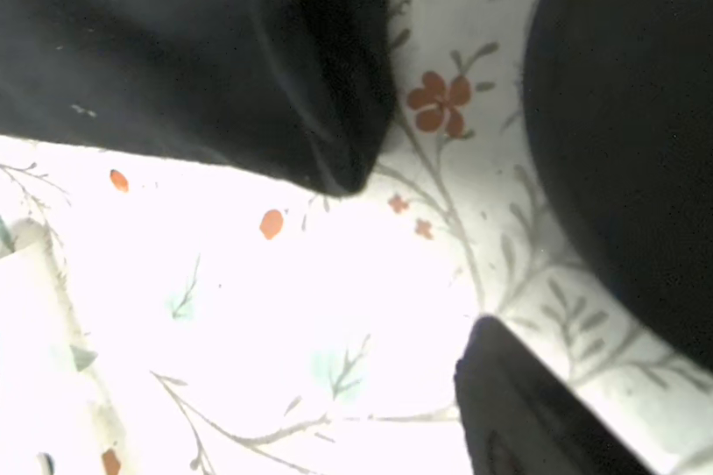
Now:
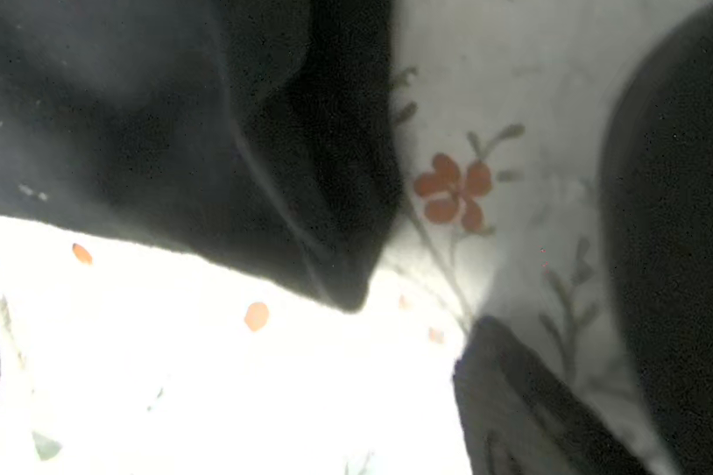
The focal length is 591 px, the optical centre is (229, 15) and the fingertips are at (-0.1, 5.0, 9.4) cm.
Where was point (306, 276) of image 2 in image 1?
[315, 167]
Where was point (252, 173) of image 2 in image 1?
[273, 77]
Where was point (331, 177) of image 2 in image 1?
[339, 87]
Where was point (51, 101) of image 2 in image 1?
[102, 29]
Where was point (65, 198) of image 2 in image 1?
[111, 113]
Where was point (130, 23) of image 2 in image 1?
out of view
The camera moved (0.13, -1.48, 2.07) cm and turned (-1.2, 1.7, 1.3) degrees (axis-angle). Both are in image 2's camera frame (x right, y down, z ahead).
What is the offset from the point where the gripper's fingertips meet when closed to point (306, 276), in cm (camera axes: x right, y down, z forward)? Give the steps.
In image 1: (315, 167)
Lens distortion: small
Corrected for the turn = (315, 167) rotated by (1.2, -1.7, -1.3) degrees = (300, 152)
Parallax in y = 152 − 276 = -124 px
Pixels from centre = 152 − 15 = 137 px
Depth = (focal length × move down − pixels from centre × move ahead) / parallax = (591 × (-1.48) − 137 × 2.07) / (-124) = (-874.68 − 283.59) / (-124) = -1158.27 / (-124) = 9.3 cm
Right of the camera ≈ 1.2 cm
Down from the camera ≈ 3.9 cm
Offset = (right, down, depth) − fingertips = (1.2, 3.9, 9.3) − (-0.1, 5.0, 9.4) = (1.3, -1.1, -0.1) cm
Is that point where the fingertips would close? maybe
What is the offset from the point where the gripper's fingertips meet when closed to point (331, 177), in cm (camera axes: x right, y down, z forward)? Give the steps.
In image 1: (339, 87)
Lens distortion: small
Corrected for the turn = (339, 87) rotated by (1.2, -1.7, -1.3) degrees = (322, 72)
Parallax in y = 72 − 177 = -105 px
Pixels from centre = 72 − 15 = 57 px
Depth = (focal length × move down − pixels from centre × move ahead) / parallax = (591 × (-1.48) − 57 × 2.07) / (-105) = (-874.68 − 117.99) / (-105) = -992.67 / (-105) = 9.5 cm
Right of the camera ≈ 1.6 cm
Down from the camera ≈ 2.4 cm
Offset = (right, down, depth) − fingertips = (1.6, 2.4, 9.5) − (-0.1, 5.0, 9.4) = (1.7, -2.6, 0.1) cm
Is that point where the fingertips would close? no
